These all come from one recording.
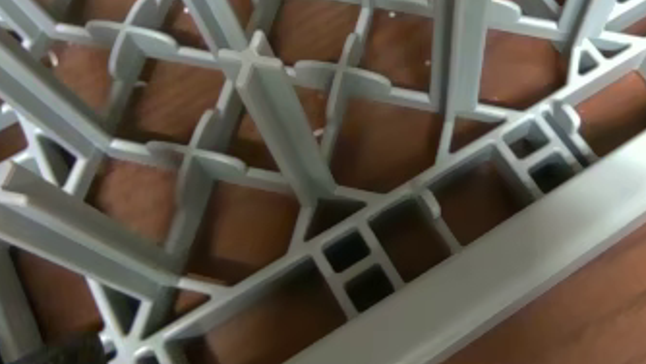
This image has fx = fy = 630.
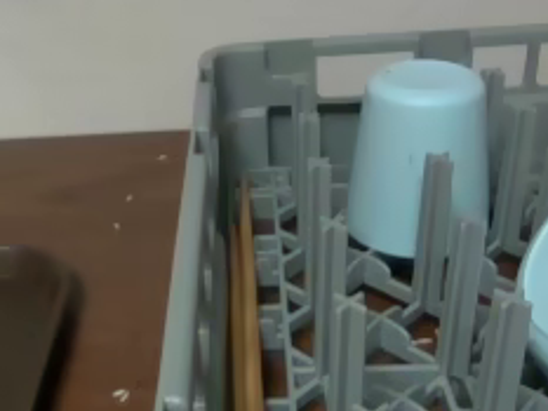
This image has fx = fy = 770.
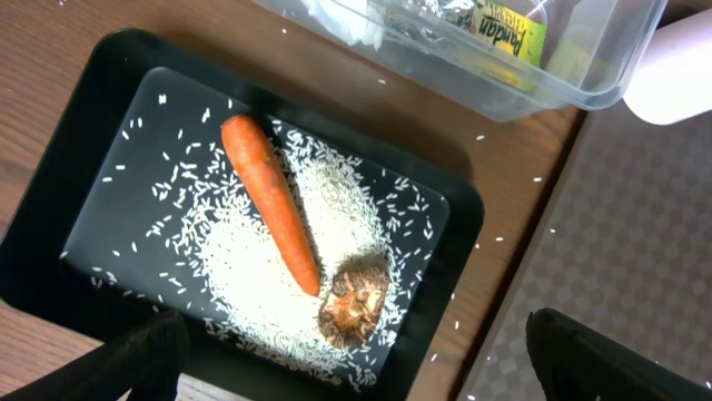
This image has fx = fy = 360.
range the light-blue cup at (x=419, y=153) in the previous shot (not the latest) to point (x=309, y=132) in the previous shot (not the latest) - 4.3 inches
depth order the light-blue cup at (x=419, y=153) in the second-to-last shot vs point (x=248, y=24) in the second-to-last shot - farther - point (x=248, y=24) in the second-to-last shot
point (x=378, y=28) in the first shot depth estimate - 9.3 inches
